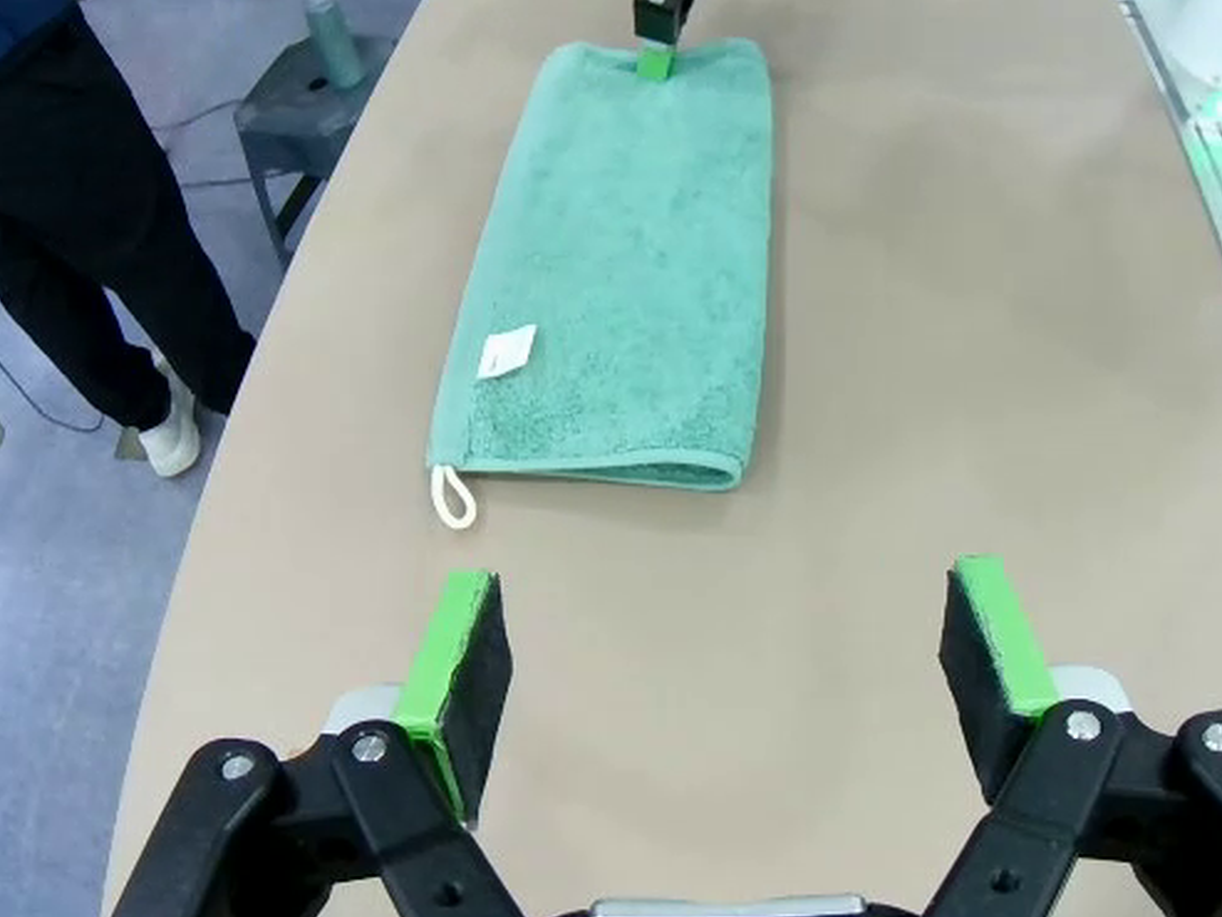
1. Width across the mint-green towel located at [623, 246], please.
Approx. 17.5 cm
